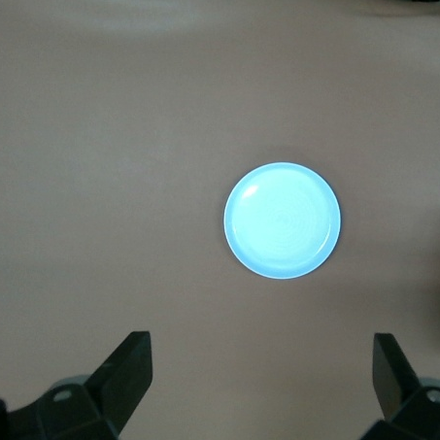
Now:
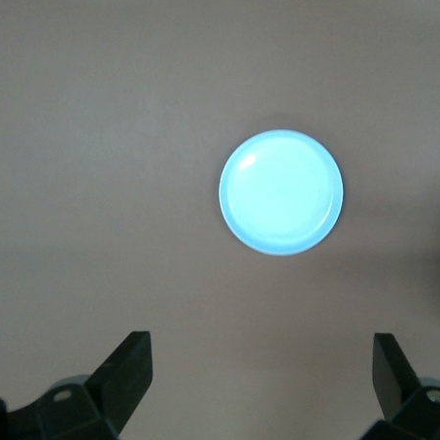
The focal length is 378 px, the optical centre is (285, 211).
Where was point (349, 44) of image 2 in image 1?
[349, 87]
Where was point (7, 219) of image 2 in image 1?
[20, 234]
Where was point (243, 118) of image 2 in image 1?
[250, 149]
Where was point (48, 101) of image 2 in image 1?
[69, 126]
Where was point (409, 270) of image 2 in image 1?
[401, 299]
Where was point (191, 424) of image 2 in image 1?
out of view
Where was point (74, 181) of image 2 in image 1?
[87, 201]
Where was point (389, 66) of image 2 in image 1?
[385, 108]
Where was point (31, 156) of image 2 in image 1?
[49, 176]
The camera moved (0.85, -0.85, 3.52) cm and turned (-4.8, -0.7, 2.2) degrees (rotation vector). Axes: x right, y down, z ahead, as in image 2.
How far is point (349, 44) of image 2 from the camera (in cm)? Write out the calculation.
Same point in image 1: (349, 87)
Lens distortion: small
With the camera's turn undone = (349, 87) rotated by (4.8, 0.7, -2.2) degrees = (350, 48)
Shift in y = 48 − 44 = 4 px, too small to triangulate
Estimated depth ≈ 55.9 cm
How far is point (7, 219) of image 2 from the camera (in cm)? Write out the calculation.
Same point in image 1: (20, 234)
Lens distortion: small
With the camera's turn undone = (20, 234) rotated by (4.8, 0.7, -2.2) degrees = (28, 212)
Shift in x = 28 − 7 = 21 px
Pixels from centre = 28 − 285 = -257 px
Depth = (focal length × move right − pixels from centre × move ahead) ÷ shift = (378 × 0.85 − (-257) × 3.52) ÷ 21 = (321.3 − (-904.64)) ÷ 21 = 1225.94 ÷ 21 = 58.4 cm
